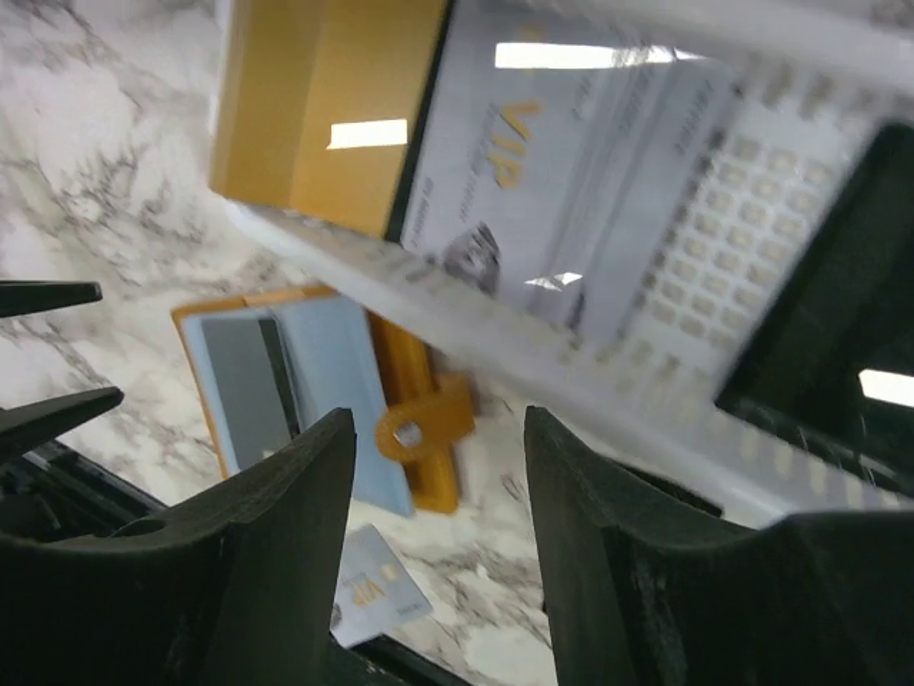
Tell me which is closer to the gripper's fingertips, the white basket @ (x=639, y=392) or the silvery-white credit card @ (x=379, y=599).
A: the white basket B: the silvery-white credit card
Answer: A
Would a person carrying the white basket @ (x=639, y=392) over to the grey card @ (x=259, y=418) have to move it toward the right or the left side of the photo?
A: left B: right
Answer: A
Considering only the image's vertical axis, to reach the grey card @ (x=259, y=418), which way does the silvery-white credit card @ (x=379, y=599) need to move?
A: down B: up
Answer: B
Does sliding the white basket @ (x=639, y=392) across to the grey card @ (x=259, y=418) bring it closer to the camera or take it farther from the camera?
A: closer B: farther
Answer: B
